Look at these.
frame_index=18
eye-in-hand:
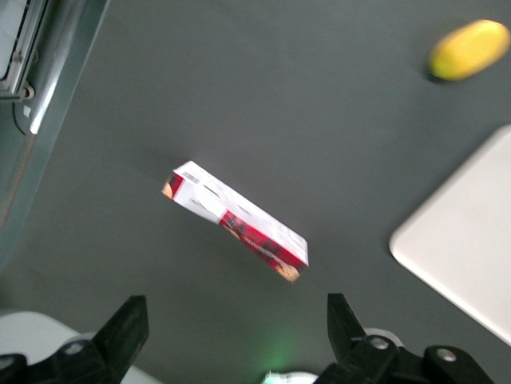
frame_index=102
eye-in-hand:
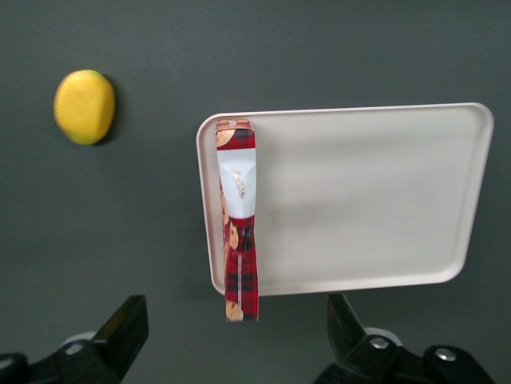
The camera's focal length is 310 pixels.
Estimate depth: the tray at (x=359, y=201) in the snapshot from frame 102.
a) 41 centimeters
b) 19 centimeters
a
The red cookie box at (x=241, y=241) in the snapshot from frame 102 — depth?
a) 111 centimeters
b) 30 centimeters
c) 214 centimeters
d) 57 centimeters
b
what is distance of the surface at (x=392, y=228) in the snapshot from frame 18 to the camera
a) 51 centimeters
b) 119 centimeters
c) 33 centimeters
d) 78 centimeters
a
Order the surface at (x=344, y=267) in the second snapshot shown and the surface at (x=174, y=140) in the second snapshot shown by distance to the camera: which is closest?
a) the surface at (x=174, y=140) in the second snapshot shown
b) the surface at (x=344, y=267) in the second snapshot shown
a
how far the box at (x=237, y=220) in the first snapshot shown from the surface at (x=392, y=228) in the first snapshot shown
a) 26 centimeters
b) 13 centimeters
a
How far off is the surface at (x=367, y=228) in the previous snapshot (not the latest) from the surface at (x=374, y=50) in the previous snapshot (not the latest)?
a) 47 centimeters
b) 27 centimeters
b
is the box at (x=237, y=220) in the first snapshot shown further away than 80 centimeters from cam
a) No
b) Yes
a
